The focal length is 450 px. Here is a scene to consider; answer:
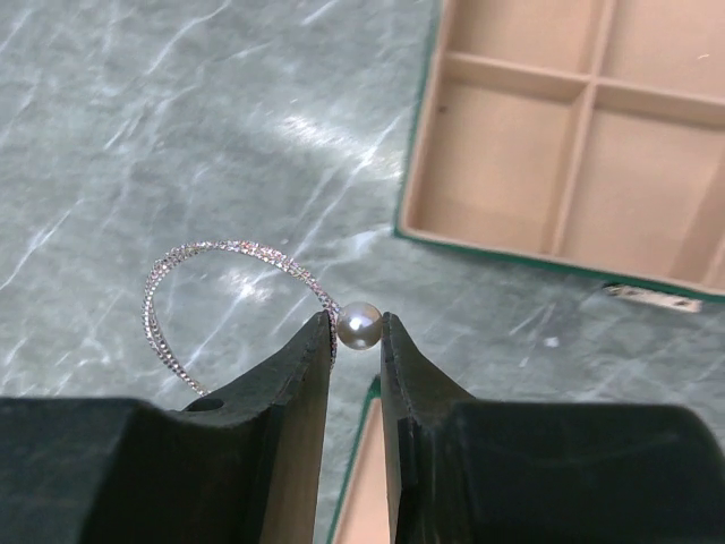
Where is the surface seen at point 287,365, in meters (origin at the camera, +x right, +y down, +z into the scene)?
(-0.018, 0.021, 0.098)

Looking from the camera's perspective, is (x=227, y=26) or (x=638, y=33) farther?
(x=227, y=26)

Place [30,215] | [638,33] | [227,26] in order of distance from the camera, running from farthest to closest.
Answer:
[30,215] > [227,26] > [638,33]

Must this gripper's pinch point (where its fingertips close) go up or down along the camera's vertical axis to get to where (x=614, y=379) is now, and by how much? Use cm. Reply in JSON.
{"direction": "down", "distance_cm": 4.2}

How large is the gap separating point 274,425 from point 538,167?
0.215 metres

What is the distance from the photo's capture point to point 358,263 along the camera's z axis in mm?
263

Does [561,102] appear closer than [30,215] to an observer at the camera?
Yes

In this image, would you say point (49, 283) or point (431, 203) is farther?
point (49, 283)

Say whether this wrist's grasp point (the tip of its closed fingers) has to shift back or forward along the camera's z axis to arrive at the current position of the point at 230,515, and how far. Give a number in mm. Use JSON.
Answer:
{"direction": "back", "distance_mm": 93}

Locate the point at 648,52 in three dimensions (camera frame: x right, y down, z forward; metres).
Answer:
(0.140, -0.109, 0.222)

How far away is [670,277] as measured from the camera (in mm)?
234

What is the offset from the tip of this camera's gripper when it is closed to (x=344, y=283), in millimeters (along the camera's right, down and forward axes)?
(-10, -10, 116)

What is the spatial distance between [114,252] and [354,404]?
18.5cm

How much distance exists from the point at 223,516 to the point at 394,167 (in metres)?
0.221

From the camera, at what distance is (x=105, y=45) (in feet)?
0.913

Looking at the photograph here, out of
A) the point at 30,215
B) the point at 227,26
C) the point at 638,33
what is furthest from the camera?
the point at 30,215

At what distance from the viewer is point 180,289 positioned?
285 millimetres

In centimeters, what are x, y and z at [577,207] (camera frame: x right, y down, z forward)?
(11.1, -3.3, 23.9)

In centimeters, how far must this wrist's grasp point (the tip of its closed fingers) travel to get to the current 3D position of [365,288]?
11.5

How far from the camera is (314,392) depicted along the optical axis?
10.4 centimetres

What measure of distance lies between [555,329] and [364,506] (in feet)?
0.514

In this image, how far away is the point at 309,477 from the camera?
3.97 inches

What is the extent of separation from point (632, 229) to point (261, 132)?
216mm

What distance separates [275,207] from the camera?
0.269m

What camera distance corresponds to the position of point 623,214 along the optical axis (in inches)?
9.24

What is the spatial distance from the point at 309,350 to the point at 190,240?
0.203 metres

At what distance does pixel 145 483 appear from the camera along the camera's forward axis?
1.45 inches
